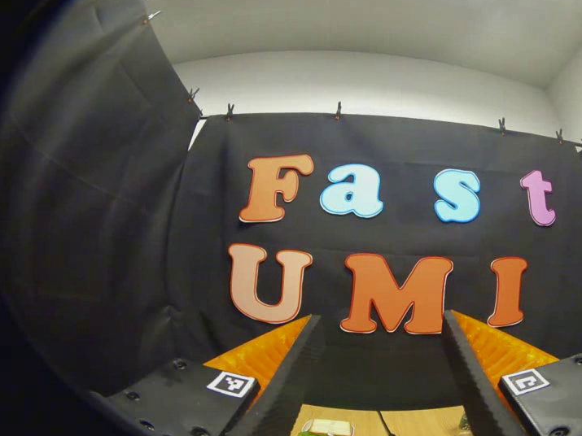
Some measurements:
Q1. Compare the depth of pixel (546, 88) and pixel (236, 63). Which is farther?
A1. Pixel (236, 63)

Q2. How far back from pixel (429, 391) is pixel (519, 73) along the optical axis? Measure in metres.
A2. 1.11 metres

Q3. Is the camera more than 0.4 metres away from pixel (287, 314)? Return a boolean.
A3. True

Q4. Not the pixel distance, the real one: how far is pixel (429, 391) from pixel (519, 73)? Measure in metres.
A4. 3.66 metres

